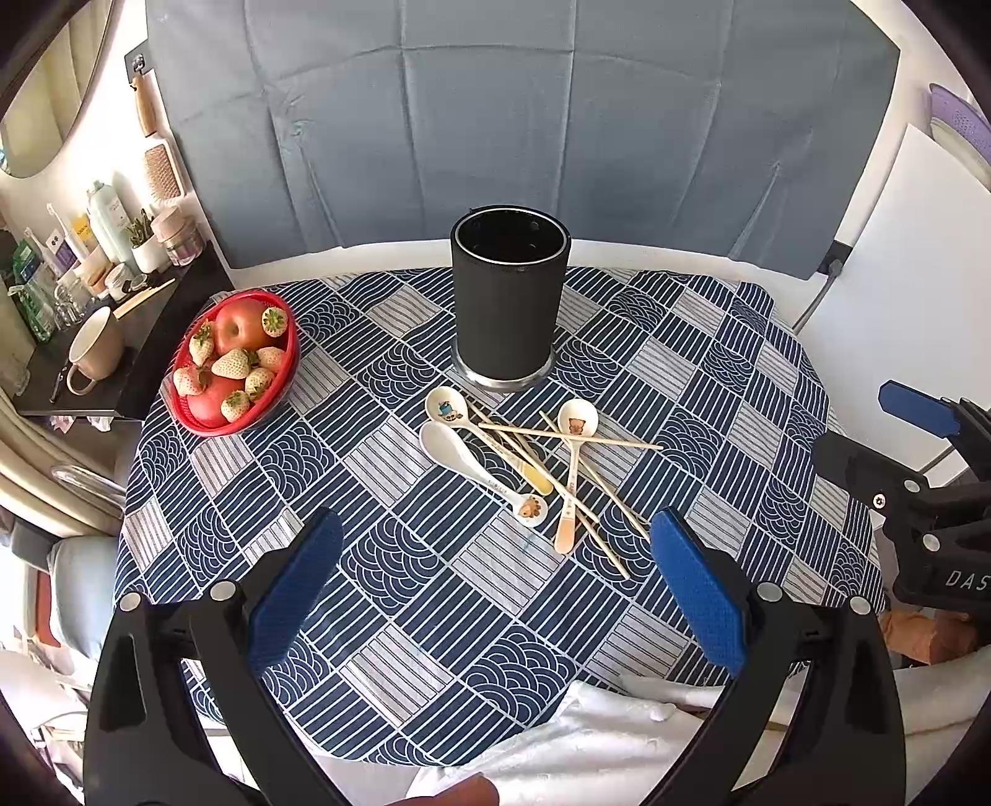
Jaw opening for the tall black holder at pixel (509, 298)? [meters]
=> 0.098 m
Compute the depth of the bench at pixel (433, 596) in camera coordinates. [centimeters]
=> 29.3 cm
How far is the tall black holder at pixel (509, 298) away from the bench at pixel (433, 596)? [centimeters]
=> 25.9 cm
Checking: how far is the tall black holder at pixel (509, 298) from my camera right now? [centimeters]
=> 31.0 cm
